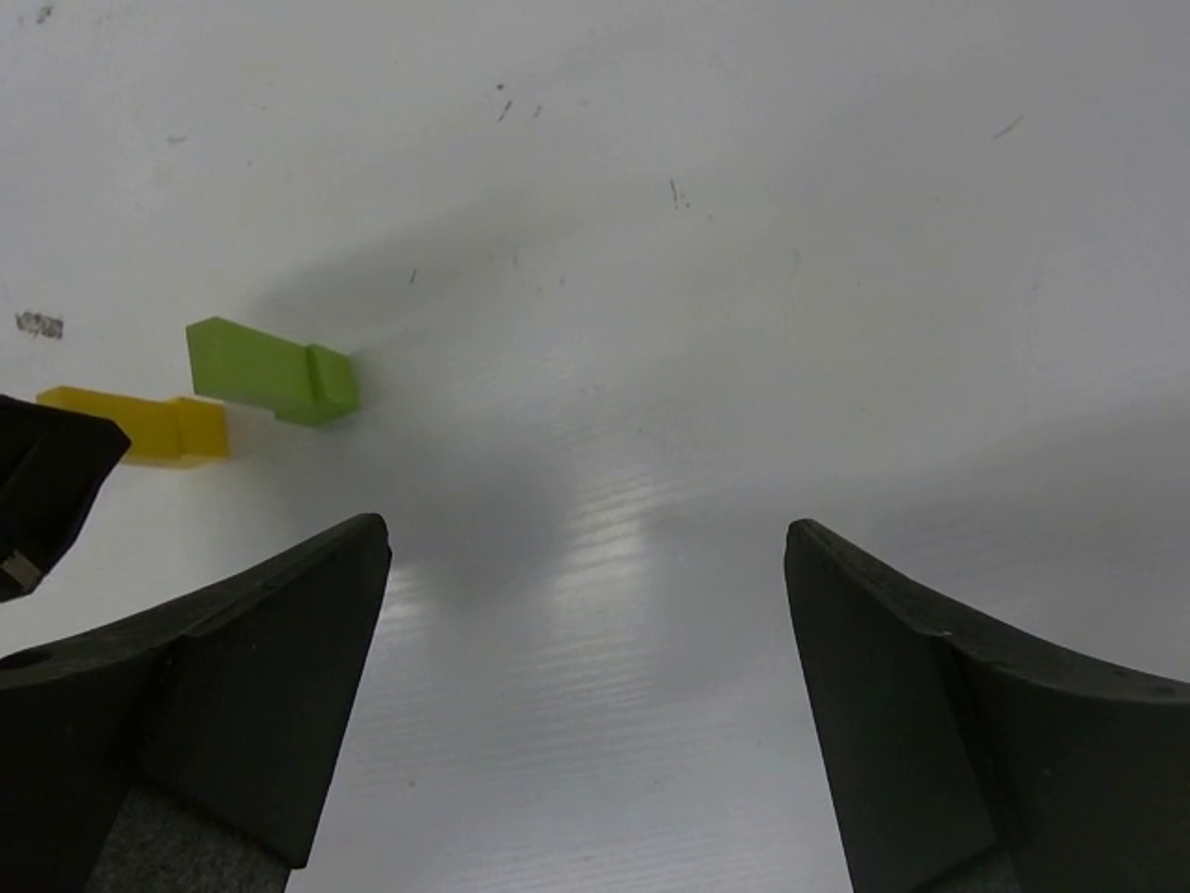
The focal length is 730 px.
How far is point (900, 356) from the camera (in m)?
0.265
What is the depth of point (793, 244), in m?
0.278
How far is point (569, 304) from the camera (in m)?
0.296
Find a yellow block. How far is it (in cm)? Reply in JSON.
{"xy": [179, 432], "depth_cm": 30.5}
